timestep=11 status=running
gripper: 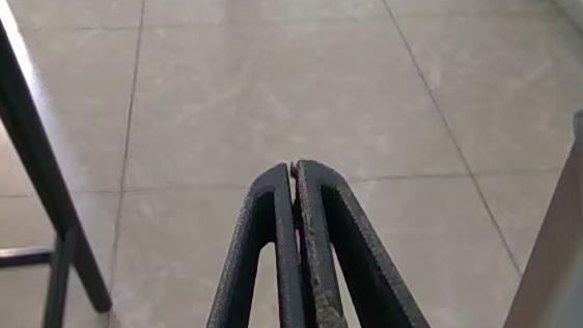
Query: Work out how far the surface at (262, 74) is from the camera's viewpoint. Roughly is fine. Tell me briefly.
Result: Somewhere near 5ft.
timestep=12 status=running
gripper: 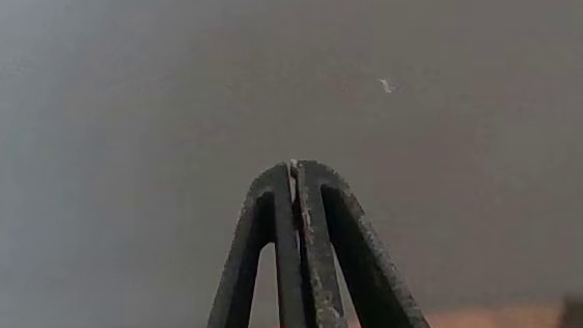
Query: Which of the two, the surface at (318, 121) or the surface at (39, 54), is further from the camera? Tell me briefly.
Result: The farther one is the surface at (318, 121).
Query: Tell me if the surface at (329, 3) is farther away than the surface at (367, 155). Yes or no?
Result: no
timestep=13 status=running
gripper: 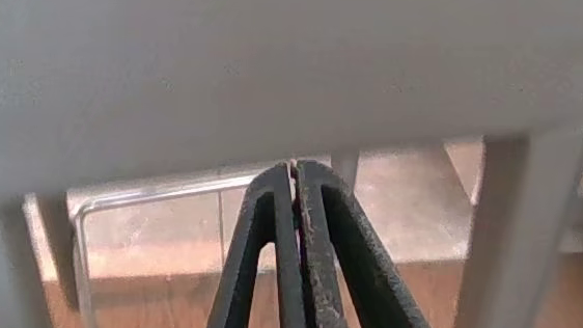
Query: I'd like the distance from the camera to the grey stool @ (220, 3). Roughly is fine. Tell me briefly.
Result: Somewhere near 1ft.
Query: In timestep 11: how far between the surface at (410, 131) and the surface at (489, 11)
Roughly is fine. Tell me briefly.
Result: roughly 2ft
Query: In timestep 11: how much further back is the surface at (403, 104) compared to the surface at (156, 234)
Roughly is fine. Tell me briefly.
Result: 1ft behind.
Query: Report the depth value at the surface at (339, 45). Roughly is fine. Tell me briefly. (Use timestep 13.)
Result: I'd estimate 1ft.
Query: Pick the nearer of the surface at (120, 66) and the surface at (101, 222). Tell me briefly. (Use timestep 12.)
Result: The surface at (120, 66) is nearer the lens.
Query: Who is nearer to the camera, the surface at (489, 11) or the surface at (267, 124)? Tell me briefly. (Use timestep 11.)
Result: The surface at (267, 124), it seems.
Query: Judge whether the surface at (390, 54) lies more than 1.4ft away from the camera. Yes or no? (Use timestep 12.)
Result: no
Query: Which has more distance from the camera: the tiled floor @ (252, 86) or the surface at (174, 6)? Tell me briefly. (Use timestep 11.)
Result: The surface at (174, 6) sits farther back.
